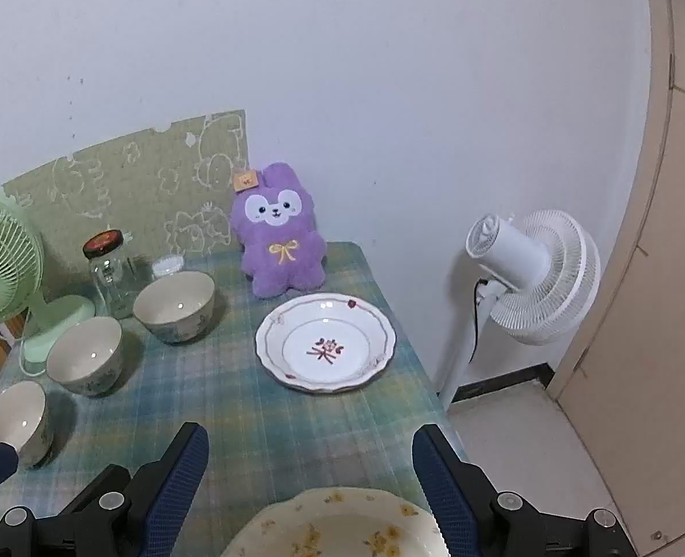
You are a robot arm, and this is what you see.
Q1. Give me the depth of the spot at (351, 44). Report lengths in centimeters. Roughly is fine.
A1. roughly 51 centimeters

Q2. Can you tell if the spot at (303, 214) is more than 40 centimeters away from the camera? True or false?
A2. true

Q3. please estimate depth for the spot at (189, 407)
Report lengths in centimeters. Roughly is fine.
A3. roughly 38 centimeters

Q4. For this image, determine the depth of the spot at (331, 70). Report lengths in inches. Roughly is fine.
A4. roughly 21 inches

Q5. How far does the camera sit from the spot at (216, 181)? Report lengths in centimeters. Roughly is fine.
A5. roughly 59 centimeters

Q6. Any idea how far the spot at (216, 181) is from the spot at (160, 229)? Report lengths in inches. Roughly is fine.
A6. roughly 5 inches

